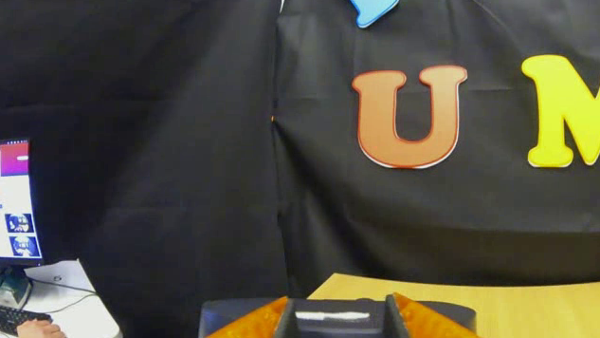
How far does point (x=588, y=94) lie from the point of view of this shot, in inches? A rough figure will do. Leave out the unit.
15
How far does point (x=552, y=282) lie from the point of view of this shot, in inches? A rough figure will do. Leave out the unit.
19
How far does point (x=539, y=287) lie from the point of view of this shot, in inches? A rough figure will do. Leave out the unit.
19
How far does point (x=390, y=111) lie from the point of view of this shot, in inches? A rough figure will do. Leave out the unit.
28
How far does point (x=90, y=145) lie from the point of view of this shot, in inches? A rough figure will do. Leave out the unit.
27
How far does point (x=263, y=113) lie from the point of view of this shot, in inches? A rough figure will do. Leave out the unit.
37
